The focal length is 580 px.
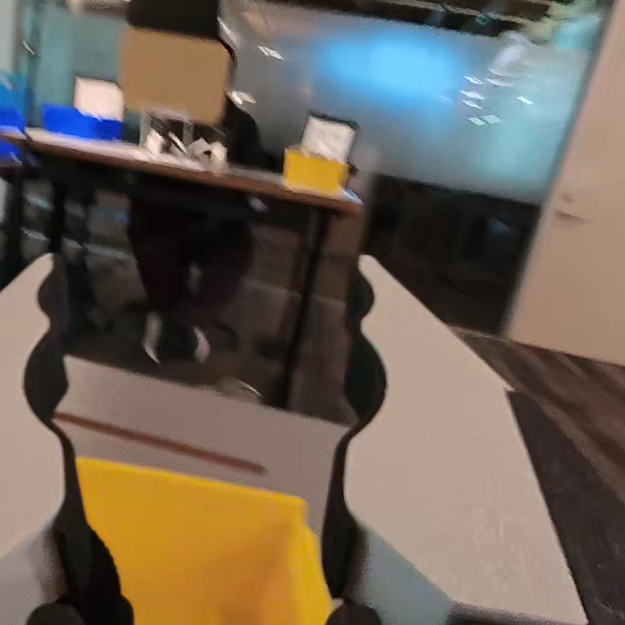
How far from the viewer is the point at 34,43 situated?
5.345ft

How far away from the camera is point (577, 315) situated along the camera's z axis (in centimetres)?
430.4

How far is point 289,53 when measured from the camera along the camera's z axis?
3.818 metres

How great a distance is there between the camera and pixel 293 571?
1.327 feet

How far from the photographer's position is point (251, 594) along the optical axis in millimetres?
445

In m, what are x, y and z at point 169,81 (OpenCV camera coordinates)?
(-0.462, -0.715, 1.719)

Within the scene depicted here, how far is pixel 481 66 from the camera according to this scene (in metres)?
3.885

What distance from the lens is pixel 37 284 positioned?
4.32 inches

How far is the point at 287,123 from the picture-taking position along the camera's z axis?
394.7 cm

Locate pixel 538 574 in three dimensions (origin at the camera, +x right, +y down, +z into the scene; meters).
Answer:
(0.024, 0.029, 0.071)

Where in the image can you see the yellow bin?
(205, 558)
